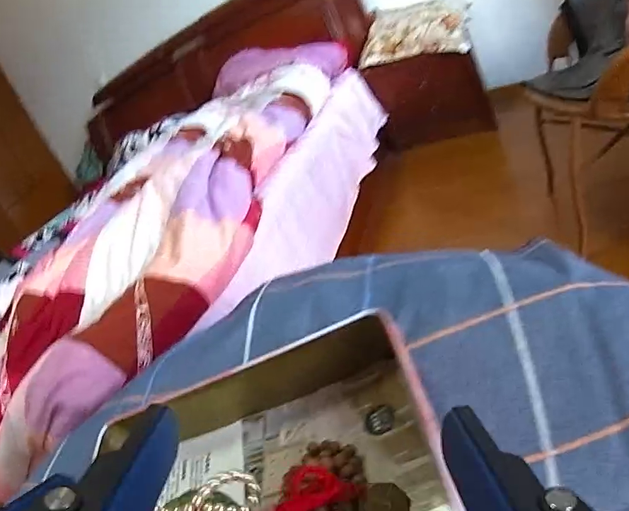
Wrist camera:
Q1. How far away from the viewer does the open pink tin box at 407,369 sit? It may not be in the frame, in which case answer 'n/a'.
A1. approx. 186 millimetres

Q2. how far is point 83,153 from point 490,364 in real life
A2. approx. 3558 millimetres

